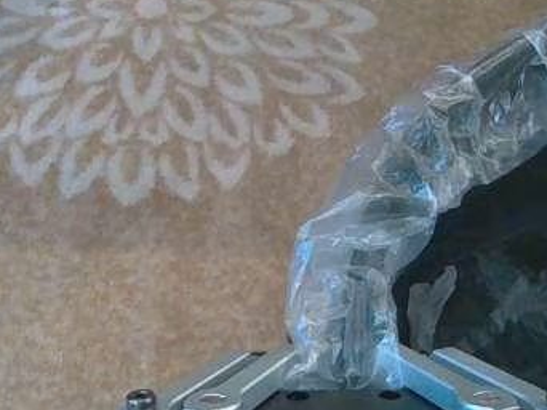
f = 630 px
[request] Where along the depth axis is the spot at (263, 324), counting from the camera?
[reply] about 50 cm
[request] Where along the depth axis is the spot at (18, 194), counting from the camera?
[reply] about 53 cm
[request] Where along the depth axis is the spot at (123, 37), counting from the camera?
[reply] about 62 cm
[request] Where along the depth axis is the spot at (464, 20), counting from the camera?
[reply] about 67 cm
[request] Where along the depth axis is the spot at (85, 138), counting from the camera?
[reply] about 56 cm
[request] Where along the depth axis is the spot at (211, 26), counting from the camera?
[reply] about 64 cm
